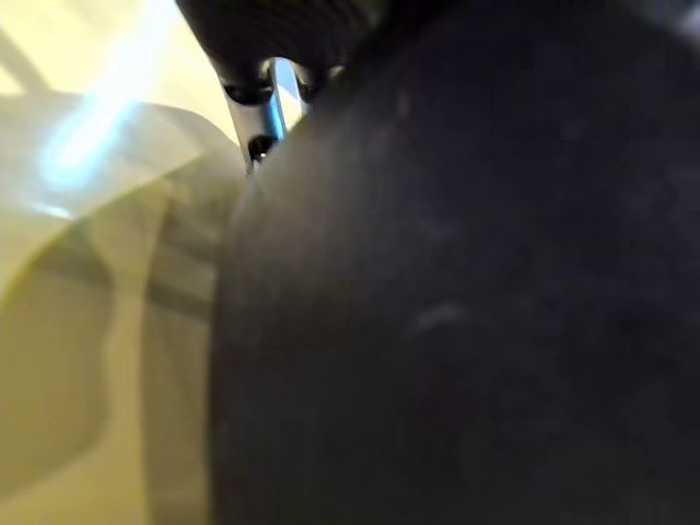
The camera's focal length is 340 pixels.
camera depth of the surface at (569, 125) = 4cm.
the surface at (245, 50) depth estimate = 6cm.
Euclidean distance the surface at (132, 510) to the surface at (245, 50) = 8cm.
